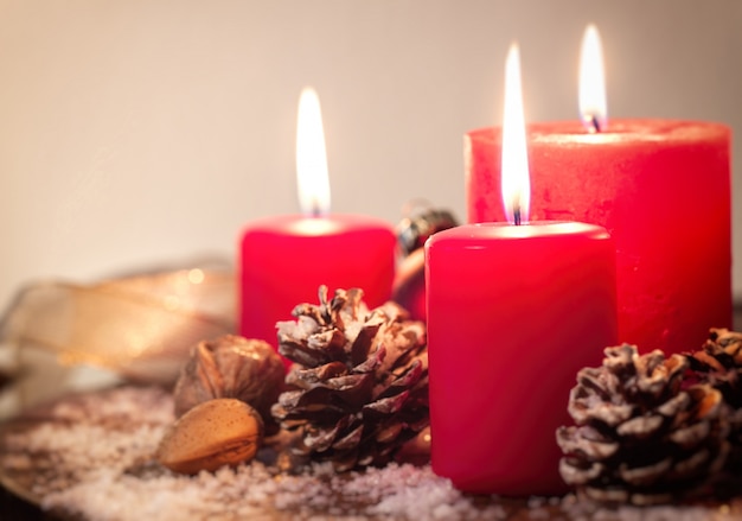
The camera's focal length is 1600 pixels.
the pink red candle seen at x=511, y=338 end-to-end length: 137 mm
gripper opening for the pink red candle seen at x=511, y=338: 54 mm
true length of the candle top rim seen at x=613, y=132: 92 mm
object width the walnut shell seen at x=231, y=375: 37 mm
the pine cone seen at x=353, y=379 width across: 50 mm
